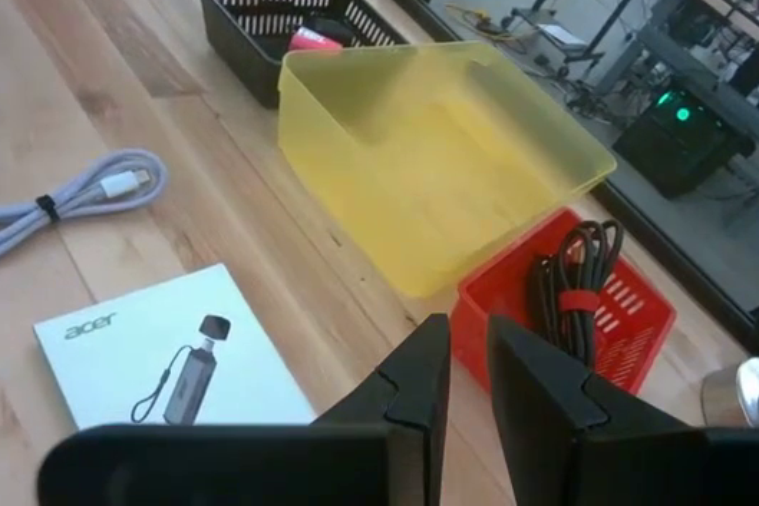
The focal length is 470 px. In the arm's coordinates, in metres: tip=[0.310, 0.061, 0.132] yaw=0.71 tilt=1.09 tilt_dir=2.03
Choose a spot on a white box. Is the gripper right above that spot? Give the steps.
White box: pixel (112, 343)
Going straight down, the gripper lands at: (305, 475)
Error right in the picture ~ -0.097 m
Error up in the picture ~ 0.041 m
Picture right, in the arm's axes = (cos(yaw), sin(yaw)) = (cos(0.71), sin(0.71)) = (0.758, 0.652)
Picture up, in the arm's axes = (-sin(yaw), cos(yaw)) = (-0.652, 0.758)
Move = error right * picture right + error up * picture up = -0.097 * (0.758, 0.652) + 0.041 * (-0.652, 0.758) = (-0.100, -0.032) m
New position = tip + move = (0.310, 0.061) + (-0.100, -0.032) = (0.210, 0.029) m
Distance to move = sqrt((-0.100)**2 + (-0.032)**2) = 0.105 m
Lined up (within 0.02 m)? 0.105 >= 0.02, so no
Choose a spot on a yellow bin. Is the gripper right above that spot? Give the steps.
Yellow bin: pixel (438, 152)
Going straight down, the gripper lands at: (305, 475)
Error right in the picture ~ 0.080 m
Error up in the picture ~ 0.288 m
Picture right, in the arm's axes = (cos(yaw), sin(yaw)) = (cos(0.71), sin(0.71)) = (0.758, 0.652)
Picture up, in the arm's axes = (-sin(yaw), cos(yaw)) = (-0.652, 0.758)
Move = error right * picture right + error up * picture up = 0.080 * (0.758, 0.652) + 0.288 * (-0.652, 0.758) = (-0.127, 0.270) m
New position = tip + move = (0.310, 0.061) + (-0.127, 0.270) = (0.183, 0.331) m
Distance to move = sqrt((-0.127)**2 + 0.270**2) = 0.298 m
Lined up (within 0.02 m)? 0.298 >= 0.02, so no
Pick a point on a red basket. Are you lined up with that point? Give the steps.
Red basket: pixel (634, 314)
Going straight down, the gripper lands at: (305, 475)
Error right in the picture ~ 0.222 m
Error up in the picture ~ 0.127 m
Picture right, in the arm's axes = (cos(yaw), sin(yaw)) = (cos(0.71), sin(0.71)) = (0.758, 0.652)
Picture up, in the arm's axes = (-sin(yaw), cos(yaw)) = (-0.652, 0.758)
Move = error right * picture right + error up * picture up = 0.222 * (0.758, 0.652) + 0.127 * (-0.652, 0.758) = (0.085, 0.241) m
New position = tip + move = (0.310, 0.061) + (0.085, 0.241) = (0.395, 0.302) m
Distance to move = sqrt(0.085**2 + 0.241**2) = 0.256 m
Lined up (within 0.02 m)? 0.256 >= 0.02, so no
